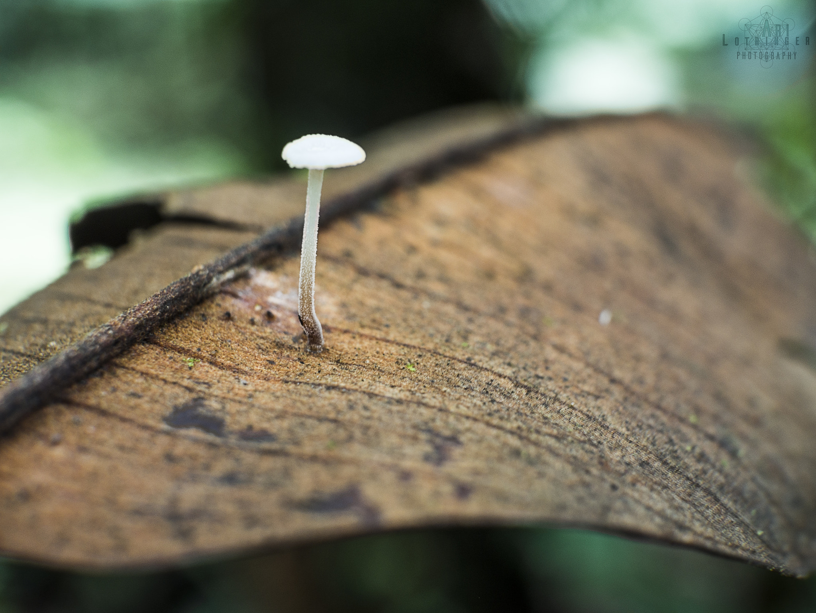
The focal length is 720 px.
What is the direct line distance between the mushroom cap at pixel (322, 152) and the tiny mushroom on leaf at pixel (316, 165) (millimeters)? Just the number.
1
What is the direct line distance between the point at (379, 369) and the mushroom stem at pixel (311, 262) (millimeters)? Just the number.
8
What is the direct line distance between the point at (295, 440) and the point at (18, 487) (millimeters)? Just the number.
12
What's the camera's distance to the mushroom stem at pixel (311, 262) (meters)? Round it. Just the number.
0.04
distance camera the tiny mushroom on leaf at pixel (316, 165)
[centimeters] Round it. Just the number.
4
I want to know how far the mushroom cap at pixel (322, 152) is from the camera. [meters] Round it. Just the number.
0.04
